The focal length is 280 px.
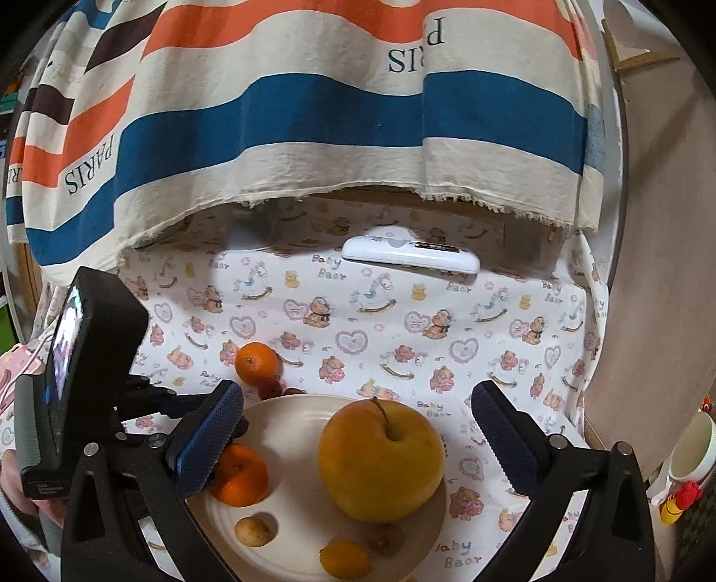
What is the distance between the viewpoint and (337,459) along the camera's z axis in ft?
0.480

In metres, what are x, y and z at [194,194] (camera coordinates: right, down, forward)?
(-0.160, -0.105, 0.220)

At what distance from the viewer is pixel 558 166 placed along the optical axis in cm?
16.4

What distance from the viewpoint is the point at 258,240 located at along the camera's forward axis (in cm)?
29.8

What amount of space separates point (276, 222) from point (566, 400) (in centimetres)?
46.3

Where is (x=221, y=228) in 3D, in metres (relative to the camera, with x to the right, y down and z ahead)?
(-0.162, -0.087, 0.289)

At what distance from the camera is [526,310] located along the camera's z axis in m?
0.280

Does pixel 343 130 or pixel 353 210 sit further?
pixel 353 210

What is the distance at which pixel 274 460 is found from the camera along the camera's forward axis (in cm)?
19.8

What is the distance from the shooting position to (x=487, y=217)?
1.219ft

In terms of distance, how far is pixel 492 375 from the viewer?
0.970 feet

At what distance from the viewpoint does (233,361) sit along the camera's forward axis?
0.315 meters

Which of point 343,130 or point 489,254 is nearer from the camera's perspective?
point 343,130

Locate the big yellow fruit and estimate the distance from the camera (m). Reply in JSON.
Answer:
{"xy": [381, 461], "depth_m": 0.139}

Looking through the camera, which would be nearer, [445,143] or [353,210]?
[445,143]

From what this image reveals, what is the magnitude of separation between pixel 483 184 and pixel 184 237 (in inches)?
15.89

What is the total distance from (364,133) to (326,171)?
0.074 m

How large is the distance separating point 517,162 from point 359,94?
6.73 inches
